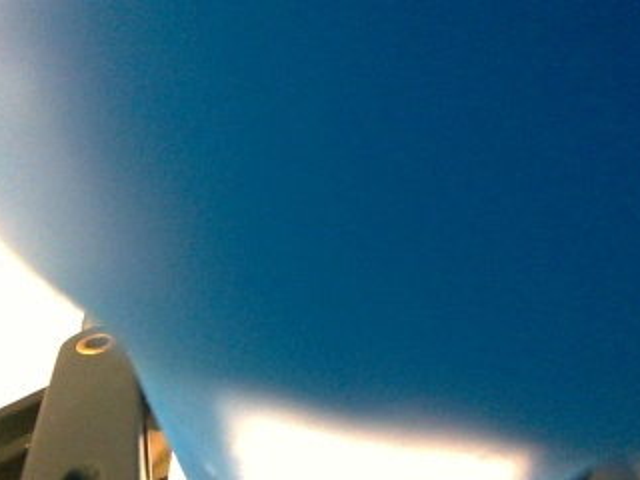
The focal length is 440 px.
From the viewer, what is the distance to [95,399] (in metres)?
0.061

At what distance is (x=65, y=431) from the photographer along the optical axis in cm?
5.5

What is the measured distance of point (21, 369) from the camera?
0.998 ft

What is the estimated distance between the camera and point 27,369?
1.006ft

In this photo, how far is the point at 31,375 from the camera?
1.002ft

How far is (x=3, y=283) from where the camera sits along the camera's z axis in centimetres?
35.6

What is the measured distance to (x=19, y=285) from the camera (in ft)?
1.187

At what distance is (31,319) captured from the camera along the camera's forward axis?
0.341 m
